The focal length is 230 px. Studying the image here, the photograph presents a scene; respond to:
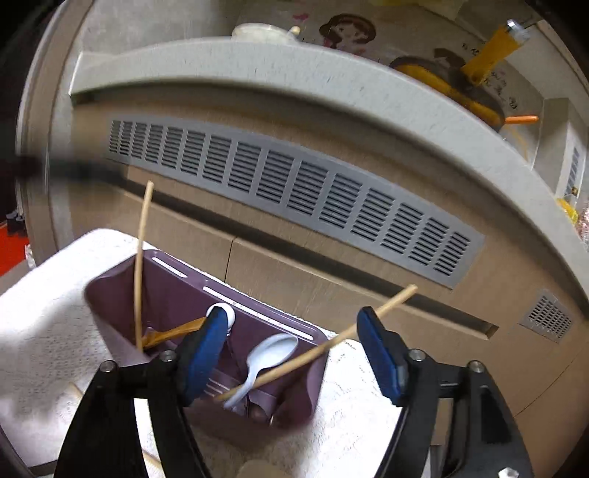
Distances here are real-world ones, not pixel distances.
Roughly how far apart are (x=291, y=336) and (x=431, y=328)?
0.776ft

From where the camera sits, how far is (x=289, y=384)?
18.4 cm

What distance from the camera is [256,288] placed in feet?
1.005

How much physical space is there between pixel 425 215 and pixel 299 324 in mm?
174

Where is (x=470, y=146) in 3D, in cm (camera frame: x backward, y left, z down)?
(-15.2, -17.2, -10.0)

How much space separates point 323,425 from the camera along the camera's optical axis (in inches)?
7.33

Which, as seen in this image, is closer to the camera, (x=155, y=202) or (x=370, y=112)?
(x=370, y=112)

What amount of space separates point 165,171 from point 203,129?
0.082m

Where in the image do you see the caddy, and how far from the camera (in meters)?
[176, 291], 0.178 meters

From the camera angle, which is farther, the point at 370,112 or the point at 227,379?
the point at 227,379

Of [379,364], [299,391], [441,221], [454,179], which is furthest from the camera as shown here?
[441,221]

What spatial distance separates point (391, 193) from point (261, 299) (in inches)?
8.55

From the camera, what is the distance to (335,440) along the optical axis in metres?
0.172

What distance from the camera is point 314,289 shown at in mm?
286

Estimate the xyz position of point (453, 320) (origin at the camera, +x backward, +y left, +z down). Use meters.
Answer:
(-0.263, -0.238, 0.106)

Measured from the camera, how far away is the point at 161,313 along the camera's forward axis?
7.55 inches

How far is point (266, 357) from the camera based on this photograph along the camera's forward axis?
155 millimetres

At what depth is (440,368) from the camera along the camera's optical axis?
0.067m
